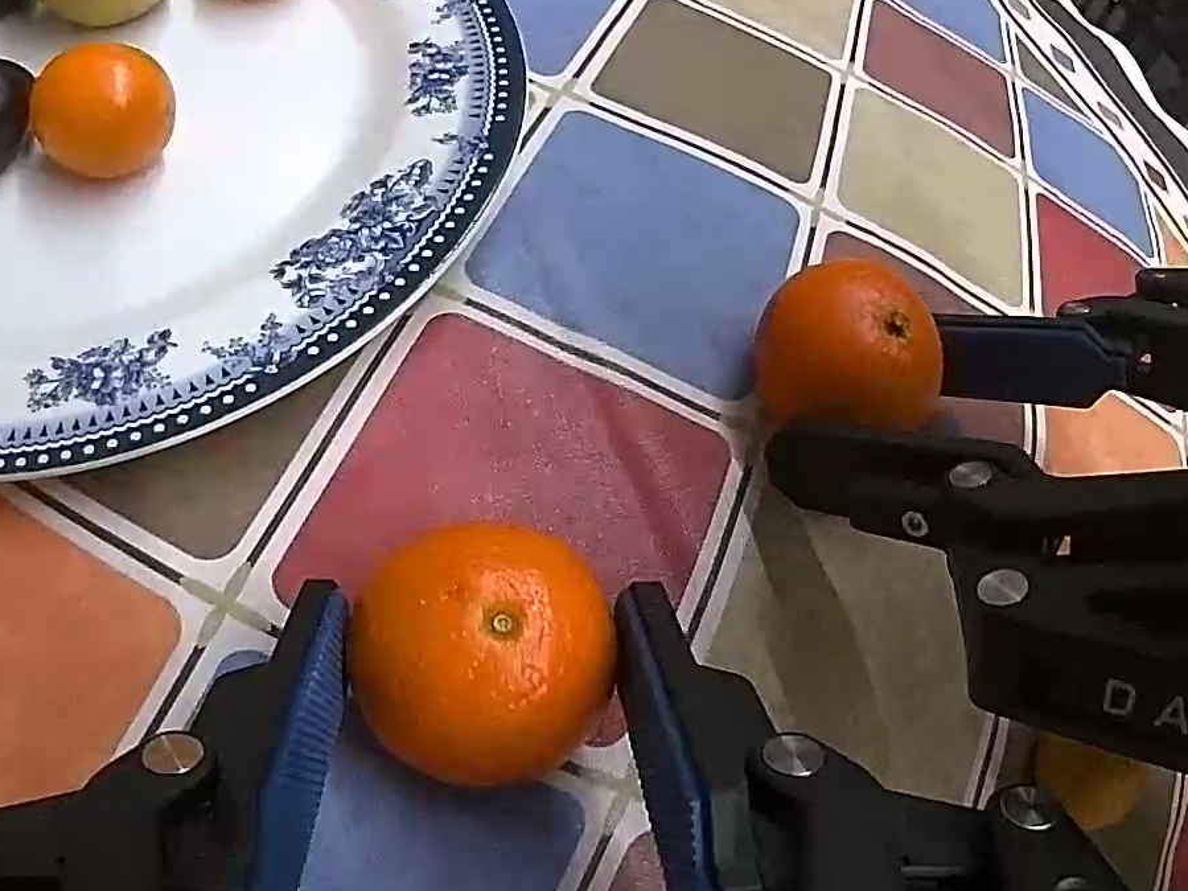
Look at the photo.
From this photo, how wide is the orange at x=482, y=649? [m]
0.037 m.
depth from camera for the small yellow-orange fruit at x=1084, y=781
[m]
0.115 m.
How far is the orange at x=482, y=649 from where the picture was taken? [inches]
4.0 in.
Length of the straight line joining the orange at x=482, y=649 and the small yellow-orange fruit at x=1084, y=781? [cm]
12.7 cm.
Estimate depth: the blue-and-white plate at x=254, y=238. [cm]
16.2 cm.
